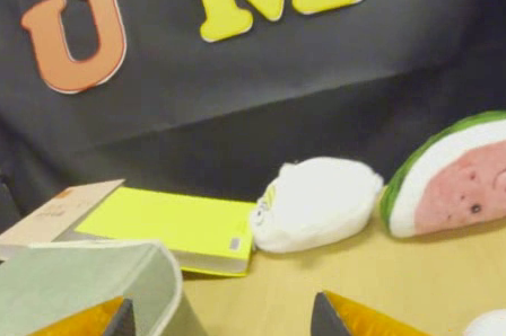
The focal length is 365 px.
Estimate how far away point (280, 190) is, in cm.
47.4
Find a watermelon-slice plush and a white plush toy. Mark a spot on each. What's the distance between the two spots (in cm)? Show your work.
Watermelon-slice plush: at (486, 176), depth: about 35.4 cm
White plush toy: at (315, 206), depth: about 44.4 cm
Difference in the image plane: about 20.5 cm
Depth difference = 44.4 - 35.4 = 9.0 cm
Total distance = sqrt(difference in the image plane^2 + depth difference^2) = sqrt(20.5^2 + 9.0^2) = 22.4 cm
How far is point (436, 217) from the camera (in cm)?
39.0
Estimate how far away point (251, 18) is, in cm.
72.1
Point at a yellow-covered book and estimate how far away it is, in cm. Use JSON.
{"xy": [168, 224], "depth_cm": 51.1}
